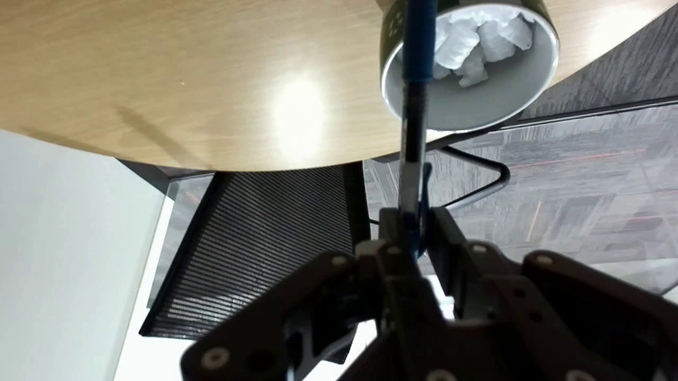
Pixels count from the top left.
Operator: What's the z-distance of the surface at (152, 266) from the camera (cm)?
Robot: Around 209.6 centimetres.
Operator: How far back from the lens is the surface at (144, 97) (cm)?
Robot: Close to 42.5 centimetres.
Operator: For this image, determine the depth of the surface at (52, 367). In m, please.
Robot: Close to 1.533 metres.
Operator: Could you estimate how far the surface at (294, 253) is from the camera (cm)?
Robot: Depth: 72.2 centimetres.
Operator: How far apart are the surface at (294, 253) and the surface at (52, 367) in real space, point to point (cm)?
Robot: Close to 144.9 centimetres.
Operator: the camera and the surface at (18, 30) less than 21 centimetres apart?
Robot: No
